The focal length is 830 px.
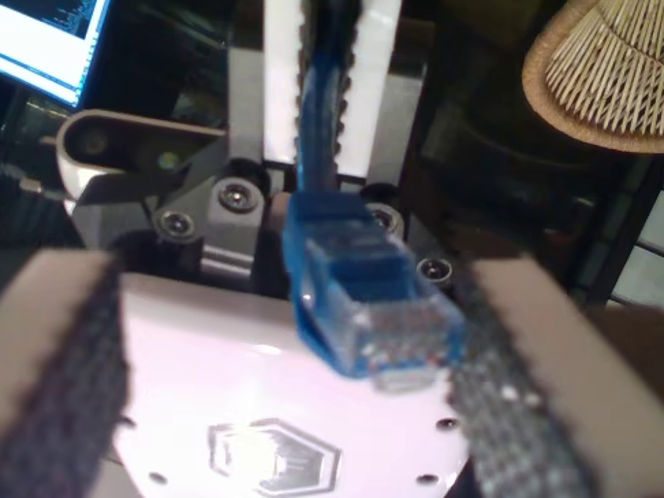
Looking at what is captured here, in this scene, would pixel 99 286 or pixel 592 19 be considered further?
pixel 592 19

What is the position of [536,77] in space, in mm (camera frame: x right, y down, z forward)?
(475, -398, 1984)

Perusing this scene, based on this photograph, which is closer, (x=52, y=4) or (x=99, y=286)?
(x=99, y=286)

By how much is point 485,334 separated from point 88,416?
0.052 meters

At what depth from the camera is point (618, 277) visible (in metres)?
2.579

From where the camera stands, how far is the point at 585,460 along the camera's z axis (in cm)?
7.4

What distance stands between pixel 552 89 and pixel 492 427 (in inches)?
79.21

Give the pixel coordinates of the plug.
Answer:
(373, 305)

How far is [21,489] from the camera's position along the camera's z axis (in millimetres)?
79

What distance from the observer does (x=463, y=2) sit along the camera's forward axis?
96.86 inches

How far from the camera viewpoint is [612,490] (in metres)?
0.066

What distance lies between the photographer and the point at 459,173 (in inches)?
107.66

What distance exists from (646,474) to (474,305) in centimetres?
5.1

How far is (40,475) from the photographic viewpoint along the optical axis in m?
0.084

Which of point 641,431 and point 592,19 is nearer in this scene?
point 641,431

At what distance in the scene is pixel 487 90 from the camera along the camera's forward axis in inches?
102.26

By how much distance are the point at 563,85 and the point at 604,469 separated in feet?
6.777

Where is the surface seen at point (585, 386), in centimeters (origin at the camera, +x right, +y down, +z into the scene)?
(2.5, 1.4, 8.5)
